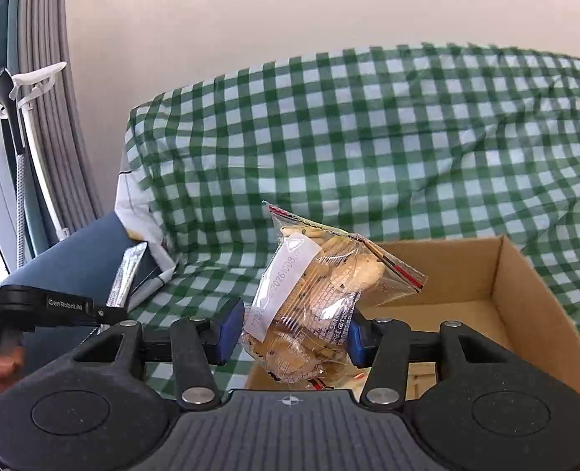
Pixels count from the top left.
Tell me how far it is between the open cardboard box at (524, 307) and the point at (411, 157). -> It comes to 39.4 cm.
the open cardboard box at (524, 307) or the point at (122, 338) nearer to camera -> Closer: the point at (122, 338)
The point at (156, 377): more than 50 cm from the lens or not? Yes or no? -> no
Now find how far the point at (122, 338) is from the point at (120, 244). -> The distance is about 58.3 cm.
